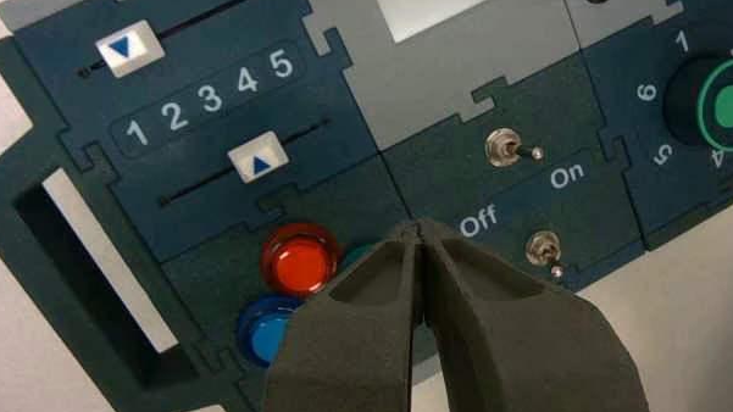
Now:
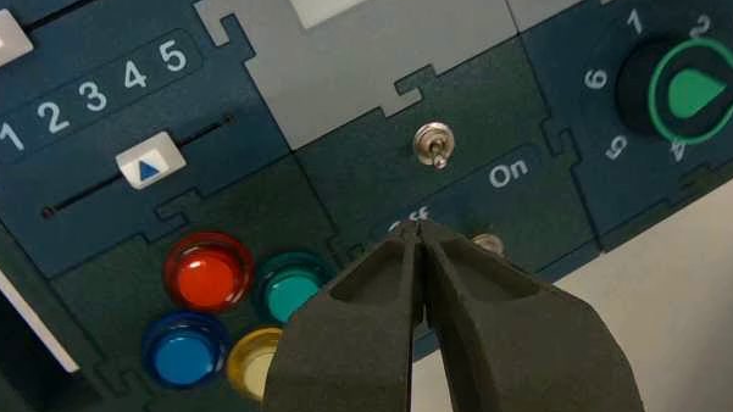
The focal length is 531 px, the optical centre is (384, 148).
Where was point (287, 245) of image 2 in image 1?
[370, 237]
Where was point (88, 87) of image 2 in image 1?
[206, 90]
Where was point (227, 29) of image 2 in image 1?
[329, 41]
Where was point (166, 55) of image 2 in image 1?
[275, 63]
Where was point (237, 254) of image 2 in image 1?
[326, 244]
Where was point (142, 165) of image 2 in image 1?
[256, 160]
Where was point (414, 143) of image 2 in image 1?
[486, 146]
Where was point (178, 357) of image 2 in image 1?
[269, 338]
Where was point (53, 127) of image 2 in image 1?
[173, 125]
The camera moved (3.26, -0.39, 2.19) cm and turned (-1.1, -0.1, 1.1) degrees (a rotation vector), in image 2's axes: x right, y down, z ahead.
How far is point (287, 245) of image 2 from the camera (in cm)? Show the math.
In image 1: (370, 237)
Lens distortion: small
Corrected for the turn = (370, 237) rotated by (1.1, 0.1, -1.1) degrees = (373, 227)
Disparity in x = 373 - 287 = 86 px
Pixels from centre = 373 - 384 = -11 px
Depth = (focal length × move right - pixels from centre × move ahead) / disparity = (531 × 3.26 - (-11) × 2.19) / 86 = (1731.06 - (-24.09)) / 86 = 1755.15 / 86 = 20.4 cm
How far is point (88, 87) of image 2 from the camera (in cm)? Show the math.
In image 1: (206, 90)
Lens distortion: small
Corrected for the turn = (206, 90) rotated by (1.1, 0.1, -1.1) degrees = (205, 83)
Disparity in x = 205 - 88 = 117 px
Pixels from centre = 205 - 384 = -179 px
Depth = (focal length × move right - pixels from centre × move ahead) / disparity = (531 × 3.26 - (-179) × 2.19) / 117 = (1731.06 - (-392.01)) / 117 = 2123.07 / 117 = 18.1 cm
